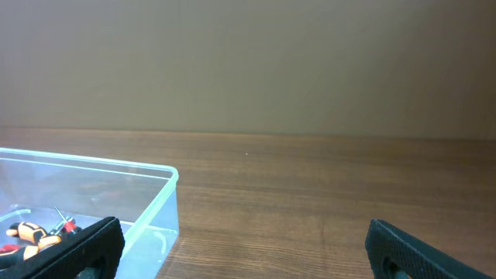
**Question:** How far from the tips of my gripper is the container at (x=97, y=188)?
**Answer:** Looks like 354 millimetres.

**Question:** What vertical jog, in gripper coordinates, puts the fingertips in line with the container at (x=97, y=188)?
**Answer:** Move the gripper 150 millimetres down.

